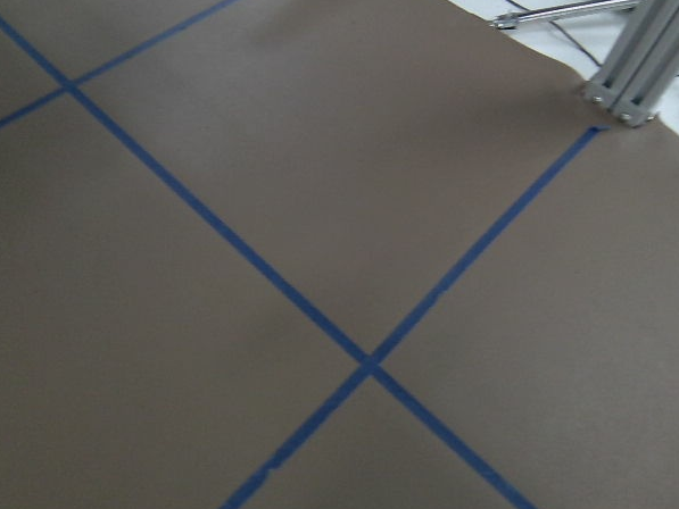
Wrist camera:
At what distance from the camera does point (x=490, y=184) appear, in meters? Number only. 0.489
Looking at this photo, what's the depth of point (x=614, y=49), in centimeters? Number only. 49.5
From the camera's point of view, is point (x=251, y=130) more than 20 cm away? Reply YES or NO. YES
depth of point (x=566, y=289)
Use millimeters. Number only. 437
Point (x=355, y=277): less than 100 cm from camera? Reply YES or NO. YES
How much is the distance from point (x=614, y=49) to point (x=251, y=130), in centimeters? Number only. 35.1
